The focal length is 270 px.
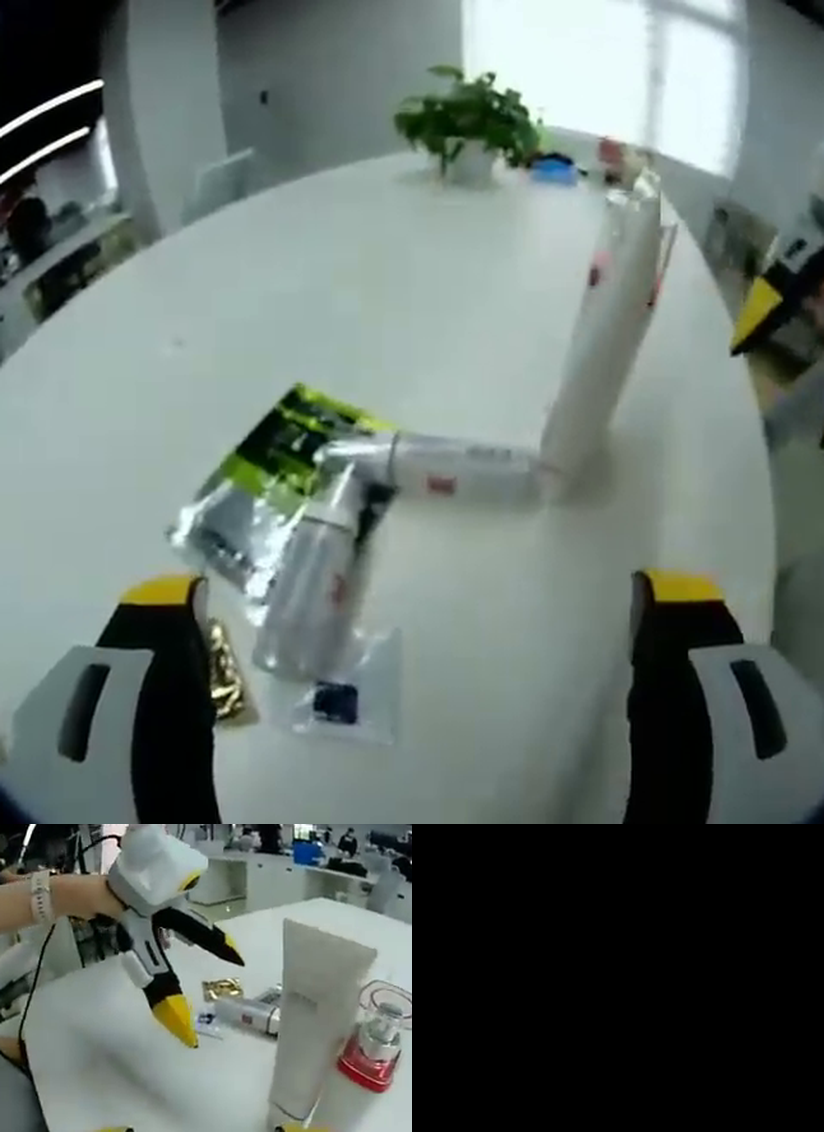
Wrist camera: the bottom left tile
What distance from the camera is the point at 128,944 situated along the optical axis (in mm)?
225

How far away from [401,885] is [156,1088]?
7.294 ft

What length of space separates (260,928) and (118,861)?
21.96 inches

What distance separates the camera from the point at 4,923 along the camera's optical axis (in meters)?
0.225

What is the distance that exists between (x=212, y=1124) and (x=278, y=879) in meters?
2.709

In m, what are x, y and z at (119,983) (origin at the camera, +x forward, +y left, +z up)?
(0.496, 0.165, -0.009)

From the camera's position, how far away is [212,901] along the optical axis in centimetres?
374.1

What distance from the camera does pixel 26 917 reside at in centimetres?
23.1

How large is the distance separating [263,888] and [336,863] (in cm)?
83.5

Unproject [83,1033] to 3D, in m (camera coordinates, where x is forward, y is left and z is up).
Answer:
(0.370, 0.184, -0.079)

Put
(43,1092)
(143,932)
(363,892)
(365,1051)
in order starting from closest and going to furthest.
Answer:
1. (365,1051)
2. (143,932)
3. (43,1092)
4. (363,892)

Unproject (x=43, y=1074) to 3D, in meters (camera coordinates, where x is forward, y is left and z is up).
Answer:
(0.298, 0.218, -0.122)

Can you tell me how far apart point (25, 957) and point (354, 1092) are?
1720 mm

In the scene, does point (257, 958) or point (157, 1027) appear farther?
point (257, 958)

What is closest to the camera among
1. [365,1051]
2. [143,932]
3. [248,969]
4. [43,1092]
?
[365,1051]

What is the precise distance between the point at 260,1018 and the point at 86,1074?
0.769 ft

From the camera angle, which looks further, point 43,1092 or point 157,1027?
point 157,1027

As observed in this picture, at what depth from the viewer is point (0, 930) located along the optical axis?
230mm

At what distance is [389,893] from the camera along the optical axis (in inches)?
64.04

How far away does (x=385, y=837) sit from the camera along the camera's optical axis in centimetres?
371.4

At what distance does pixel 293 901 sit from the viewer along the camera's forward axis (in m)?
2.525

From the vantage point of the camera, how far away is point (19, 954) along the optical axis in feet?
4.395
